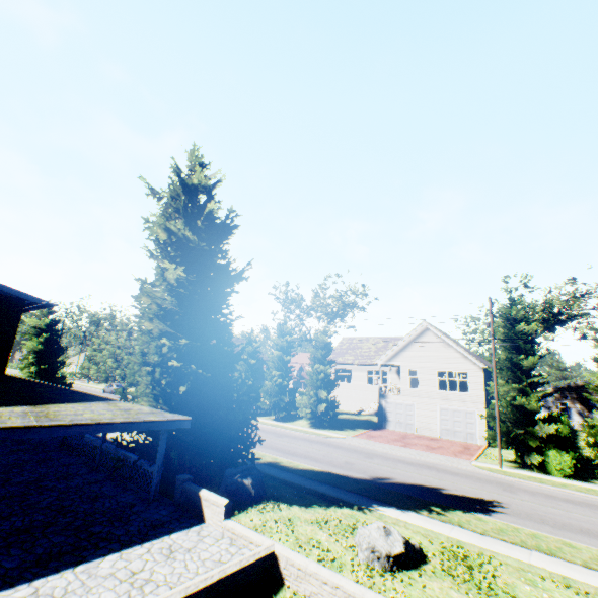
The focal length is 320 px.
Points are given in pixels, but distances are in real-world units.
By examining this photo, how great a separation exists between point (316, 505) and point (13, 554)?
31.0 ft

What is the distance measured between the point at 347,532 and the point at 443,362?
2527 centimetres

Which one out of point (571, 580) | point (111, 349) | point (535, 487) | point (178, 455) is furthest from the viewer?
point (111, 349)

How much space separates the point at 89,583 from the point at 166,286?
31.4 feet

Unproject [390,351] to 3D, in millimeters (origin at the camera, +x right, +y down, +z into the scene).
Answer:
(9969, 5715, 35677)

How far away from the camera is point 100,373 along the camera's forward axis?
63175 mm

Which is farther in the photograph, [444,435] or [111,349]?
[111,349]

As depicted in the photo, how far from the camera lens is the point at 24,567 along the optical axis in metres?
7.41

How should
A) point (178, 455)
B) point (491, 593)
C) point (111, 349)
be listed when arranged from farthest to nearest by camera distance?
point (111, 349)
point (178, 455)
point (491, 593)

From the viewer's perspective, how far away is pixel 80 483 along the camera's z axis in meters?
12.8

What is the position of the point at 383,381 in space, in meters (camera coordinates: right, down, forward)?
(13.18, 12.95, 51.11)

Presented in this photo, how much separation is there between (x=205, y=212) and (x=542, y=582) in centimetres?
1646

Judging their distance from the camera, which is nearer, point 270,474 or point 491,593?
point 491,593

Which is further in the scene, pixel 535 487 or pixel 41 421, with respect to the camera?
pixel 535 487

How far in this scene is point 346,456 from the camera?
2196cm

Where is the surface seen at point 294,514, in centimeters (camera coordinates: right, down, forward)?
(-18, 788, 1186)

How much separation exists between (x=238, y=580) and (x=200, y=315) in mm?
9486

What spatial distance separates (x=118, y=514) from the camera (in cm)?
1049

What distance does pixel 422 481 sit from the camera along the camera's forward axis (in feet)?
57.7

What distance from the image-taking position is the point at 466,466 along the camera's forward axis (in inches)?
870

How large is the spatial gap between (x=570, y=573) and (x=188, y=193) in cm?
1903

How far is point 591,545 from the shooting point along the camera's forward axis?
38.3 feet

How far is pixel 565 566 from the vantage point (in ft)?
32.1
